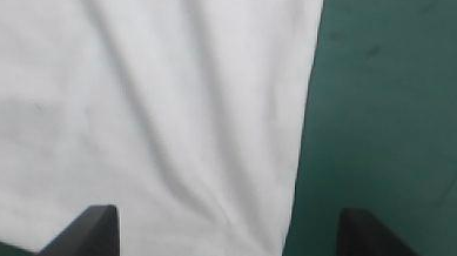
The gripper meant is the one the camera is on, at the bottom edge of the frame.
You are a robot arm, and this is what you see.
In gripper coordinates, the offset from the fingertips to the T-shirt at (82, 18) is 0.068 m to the left, 0.009 m up and 0.172 m forward.
